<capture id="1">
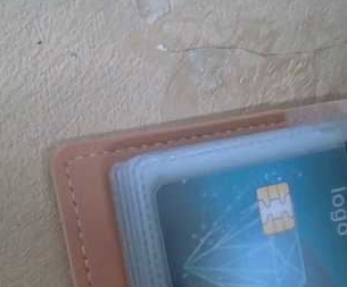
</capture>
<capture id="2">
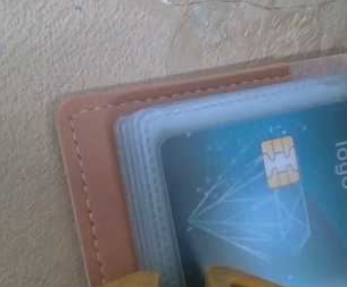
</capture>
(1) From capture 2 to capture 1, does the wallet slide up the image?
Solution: no
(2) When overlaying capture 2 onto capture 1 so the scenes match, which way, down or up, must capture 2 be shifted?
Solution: down
